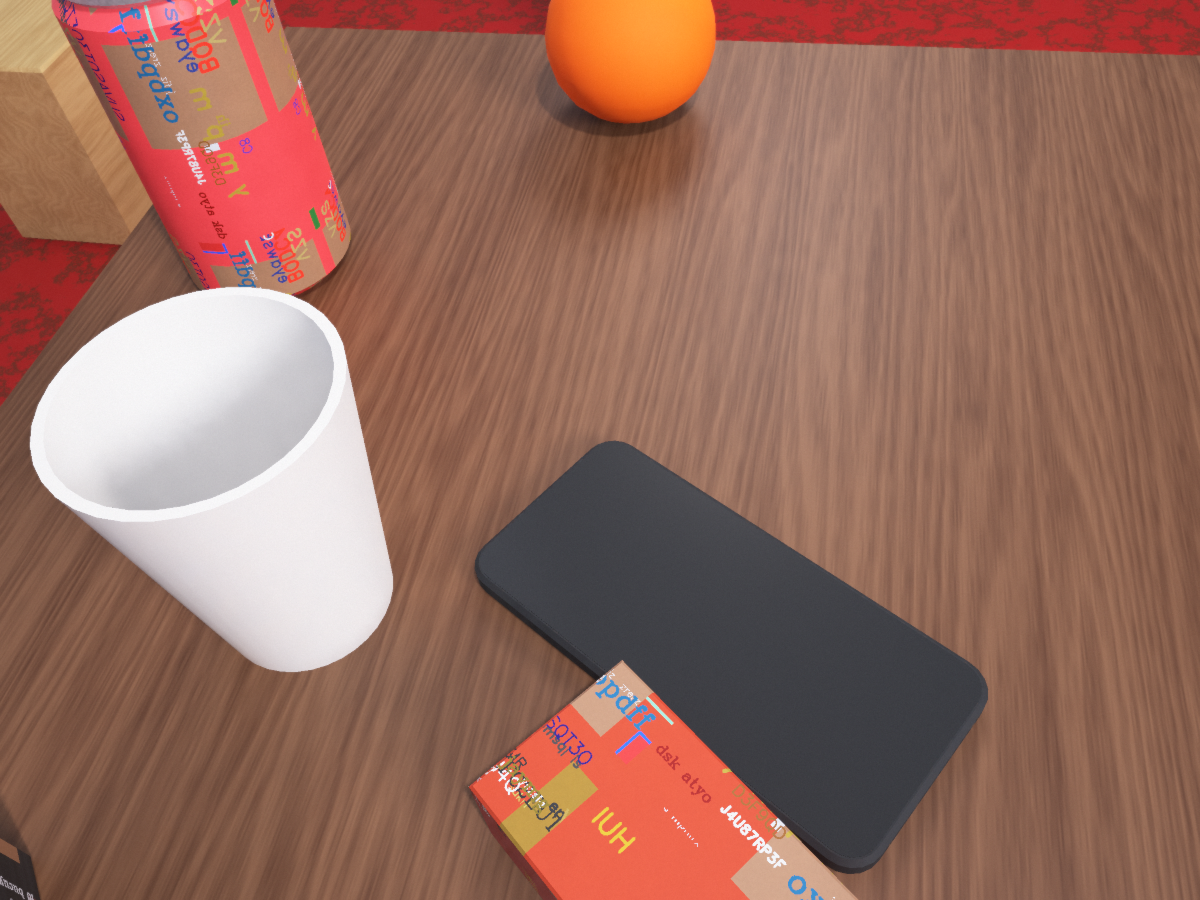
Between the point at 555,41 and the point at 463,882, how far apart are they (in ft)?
1.098

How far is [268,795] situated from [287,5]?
75.14 inches

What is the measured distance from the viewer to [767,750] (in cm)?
26.1

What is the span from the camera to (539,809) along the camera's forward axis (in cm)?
22.9

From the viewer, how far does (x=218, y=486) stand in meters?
0.297

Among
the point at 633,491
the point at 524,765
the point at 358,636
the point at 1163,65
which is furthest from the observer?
the point at 1163,65

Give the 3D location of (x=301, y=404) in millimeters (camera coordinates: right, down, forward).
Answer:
(-86, -13, 285)

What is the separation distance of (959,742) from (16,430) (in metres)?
0.339

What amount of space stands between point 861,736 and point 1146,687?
83mm

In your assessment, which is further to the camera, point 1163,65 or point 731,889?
point 1163,65

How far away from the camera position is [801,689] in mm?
271

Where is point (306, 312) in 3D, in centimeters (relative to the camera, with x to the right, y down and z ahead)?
(-7.5, -3.5, 25.4)

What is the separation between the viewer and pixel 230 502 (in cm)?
21.7

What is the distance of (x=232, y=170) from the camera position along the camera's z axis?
0.348 m

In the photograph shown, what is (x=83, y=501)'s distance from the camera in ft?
0.722

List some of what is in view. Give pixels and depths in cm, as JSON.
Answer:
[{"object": "cup", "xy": [207, 434], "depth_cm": 28.7}]

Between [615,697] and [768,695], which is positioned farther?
[768,695]

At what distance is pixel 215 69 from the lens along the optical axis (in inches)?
12.70
